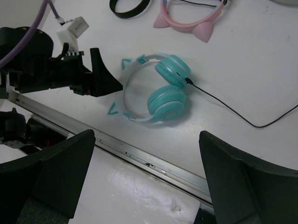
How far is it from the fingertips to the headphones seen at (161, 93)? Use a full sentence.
The distance from the fingertips to the headphones seen at (161, 93) is 0.237 m.
